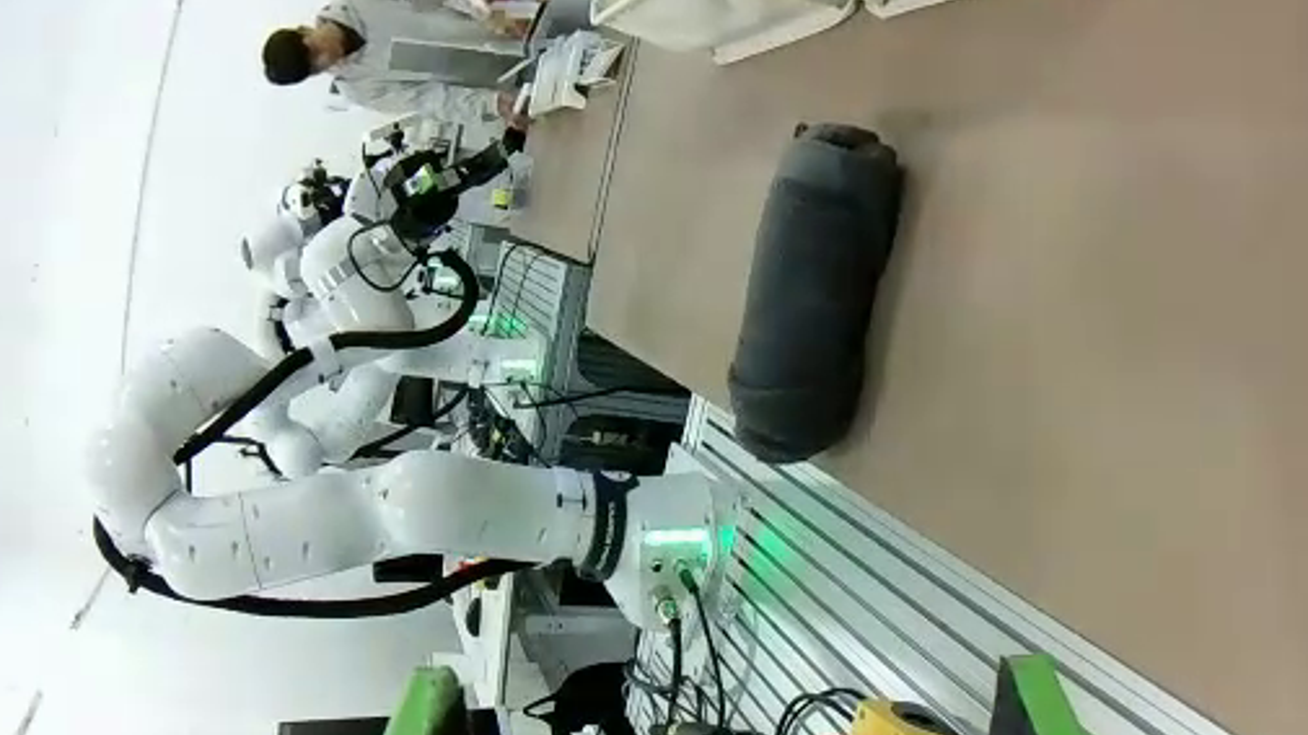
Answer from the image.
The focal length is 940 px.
The real-world length of the dark grey towel comes to approximately 0.21 meters.
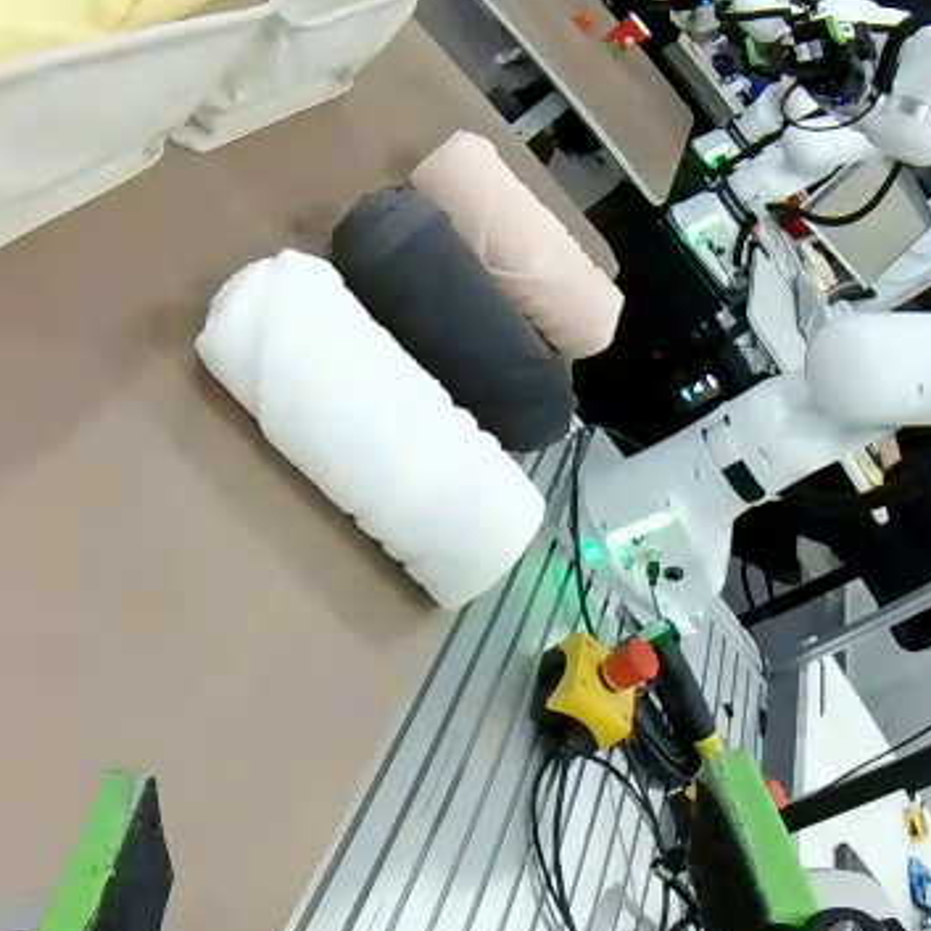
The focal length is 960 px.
The real-world length of the white towel at pixel <330, 389> comes to approximately 0.21 meters.
